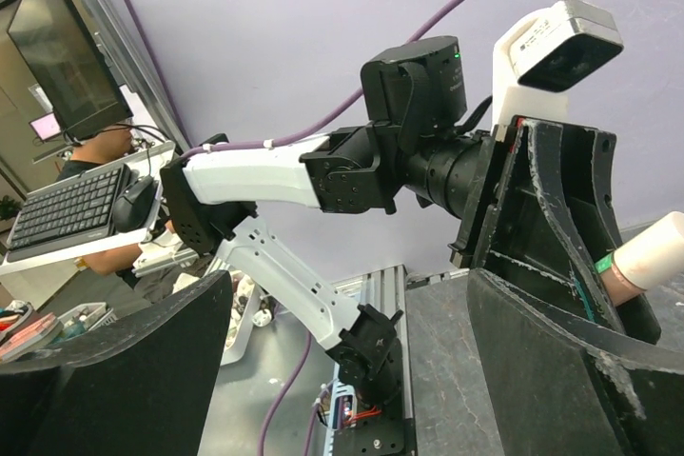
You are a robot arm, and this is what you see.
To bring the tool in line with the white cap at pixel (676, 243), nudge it right.
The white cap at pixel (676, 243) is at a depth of 0.17 m.
